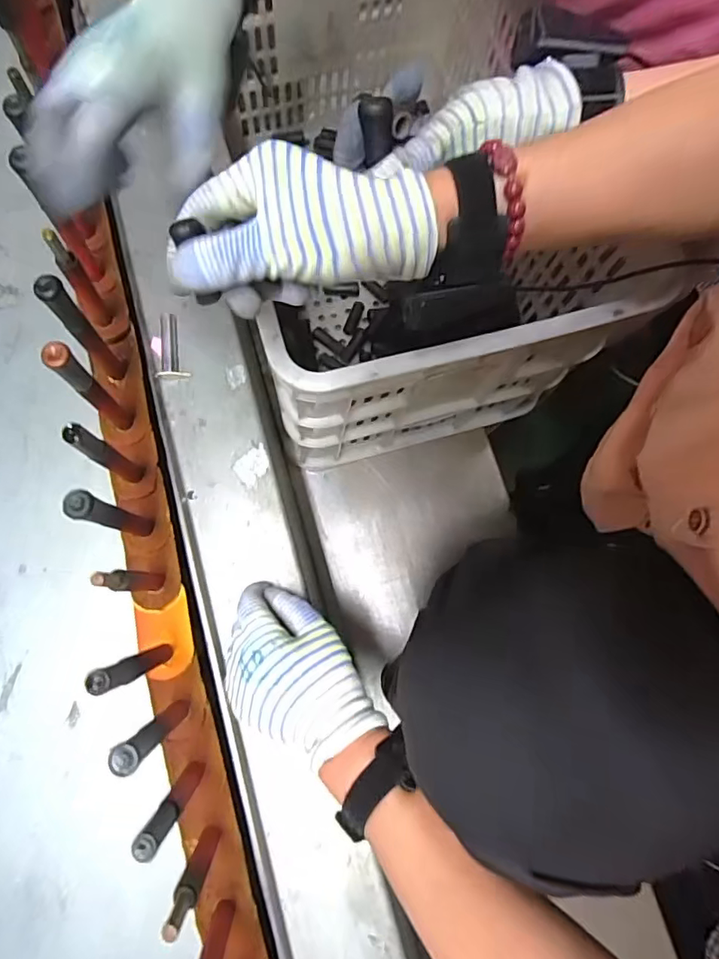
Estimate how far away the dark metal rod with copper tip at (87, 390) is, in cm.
42.9
